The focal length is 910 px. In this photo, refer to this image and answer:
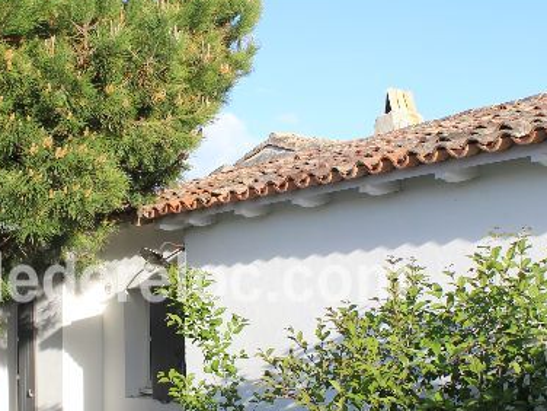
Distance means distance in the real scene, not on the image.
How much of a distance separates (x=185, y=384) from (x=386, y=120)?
21.9 feet

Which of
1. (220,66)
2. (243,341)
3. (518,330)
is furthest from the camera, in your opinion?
(220,66)

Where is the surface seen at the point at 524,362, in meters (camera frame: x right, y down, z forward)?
(1.33, 0.84, 4.93)

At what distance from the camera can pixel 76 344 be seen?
1006 cm

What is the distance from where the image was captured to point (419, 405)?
5.19 meters

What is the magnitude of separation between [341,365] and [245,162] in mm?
8071

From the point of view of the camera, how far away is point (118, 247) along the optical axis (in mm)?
9758

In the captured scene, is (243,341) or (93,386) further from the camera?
(93,386)

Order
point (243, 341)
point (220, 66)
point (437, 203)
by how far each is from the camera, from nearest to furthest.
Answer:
point (437, 203) < point (243, 341) < point (220, 66)

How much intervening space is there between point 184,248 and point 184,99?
1405 millimetres

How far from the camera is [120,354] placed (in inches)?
394

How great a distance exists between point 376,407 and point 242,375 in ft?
6.93

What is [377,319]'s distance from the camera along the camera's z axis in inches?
218

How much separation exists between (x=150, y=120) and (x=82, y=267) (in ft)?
6.03

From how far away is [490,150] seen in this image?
542 centimetres

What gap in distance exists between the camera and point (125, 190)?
26.4 ft

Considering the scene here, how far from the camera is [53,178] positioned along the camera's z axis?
7.59m

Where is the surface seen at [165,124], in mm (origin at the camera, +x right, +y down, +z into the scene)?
(-994, -732, 8293)

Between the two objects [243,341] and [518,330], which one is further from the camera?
[243,341]

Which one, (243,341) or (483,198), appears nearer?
(483,198)

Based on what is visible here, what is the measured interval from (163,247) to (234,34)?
2707mm

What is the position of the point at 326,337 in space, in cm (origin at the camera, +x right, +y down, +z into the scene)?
(34, 86, 592)

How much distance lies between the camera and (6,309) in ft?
36.0
